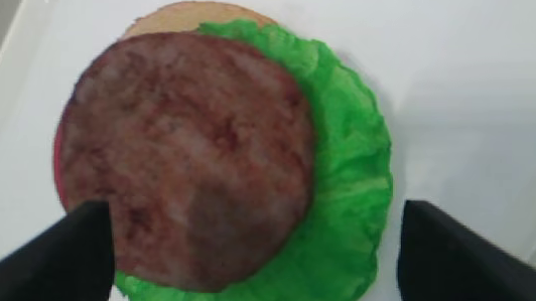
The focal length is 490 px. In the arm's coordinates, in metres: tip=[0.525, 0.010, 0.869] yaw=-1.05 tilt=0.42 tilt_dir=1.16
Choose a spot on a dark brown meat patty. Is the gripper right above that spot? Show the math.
Dark brown meat patty: pixel (185, 130)
Going straight down, the gripper lands at: (279, 210)
Offset right in the image ≈ -0.030 m
Offset up in the image ≈ 0.024 m
Image right, in the arm's axes = (cos(yaw), sin(yaw)) = (cos(-1.05), sin(-1.05)) = (0.498, -0.867)
Image up, in the arm's axes = (-sin(yaw), cos(yaw)) = (0.867, 0.498)
Move = offset right × image right + offset up × image up = -0.030 × (0.498, -0.867) + 0.024 × (0.867, 0.498) = (0.006, 0.038) m
Target = tip + move = (0.525, 0.010) + (0.006, 0.038) = (0.531, 0.048) m
Distance to move = √(0.006² + 0.038²) = 0.038 m
Lined up (within 0.02 m)? 0.038 ≥ 0.02, so no
